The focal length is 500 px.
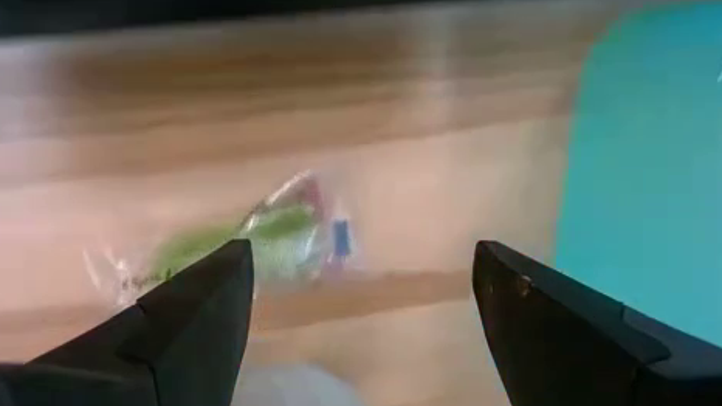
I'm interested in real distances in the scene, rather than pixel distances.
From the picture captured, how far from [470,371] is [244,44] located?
0.435ft

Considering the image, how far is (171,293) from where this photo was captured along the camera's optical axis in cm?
7.6

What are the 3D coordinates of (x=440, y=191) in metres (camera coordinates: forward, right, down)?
(0.142, 0.022, -0.003)

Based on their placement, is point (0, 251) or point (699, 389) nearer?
point (699, 389)

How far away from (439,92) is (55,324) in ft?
0.397

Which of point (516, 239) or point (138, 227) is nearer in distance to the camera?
point (138, 227)

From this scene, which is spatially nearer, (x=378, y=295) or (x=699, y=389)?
(x=699, y=389)

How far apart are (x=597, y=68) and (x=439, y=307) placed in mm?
83

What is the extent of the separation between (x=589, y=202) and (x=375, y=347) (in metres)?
0.080

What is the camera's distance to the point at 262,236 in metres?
0.135

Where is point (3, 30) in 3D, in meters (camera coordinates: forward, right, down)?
(0.092, -0.070, -0.034)

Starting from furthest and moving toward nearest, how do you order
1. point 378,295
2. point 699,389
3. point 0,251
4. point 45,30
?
point 378,295 → point 0,251 → point 45,30 → point 699,389

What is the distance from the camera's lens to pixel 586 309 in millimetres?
77

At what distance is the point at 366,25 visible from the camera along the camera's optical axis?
0.115 metres

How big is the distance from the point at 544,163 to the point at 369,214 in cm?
5.2

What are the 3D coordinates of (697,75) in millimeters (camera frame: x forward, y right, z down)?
(143, 93, -36)

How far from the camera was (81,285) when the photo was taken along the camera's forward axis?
0.129 m

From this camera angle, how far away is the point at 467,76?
0.128 meters

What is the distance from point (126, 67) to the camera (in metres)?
0.107

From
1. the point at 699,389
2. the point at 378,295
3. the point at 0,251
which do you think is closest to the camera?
the point at 699,389

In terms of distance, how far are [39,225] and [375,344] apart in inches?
4.05

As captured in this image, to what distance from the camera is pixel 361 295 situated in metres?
0.153

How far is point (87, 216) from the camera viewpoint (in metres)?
0.121
